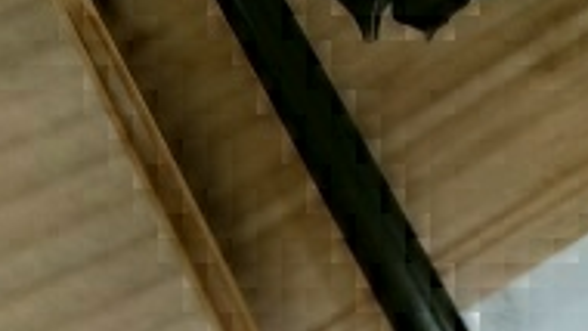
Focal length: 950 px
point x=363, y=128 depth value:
0.390 m.
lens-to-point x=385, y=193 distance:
0.326 m.
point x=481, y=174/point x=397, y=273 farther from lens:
Point x=481, y=174.
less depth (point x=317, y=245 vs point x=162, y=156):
Point x=162, y=156.
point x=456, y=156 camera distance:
0.386 m.
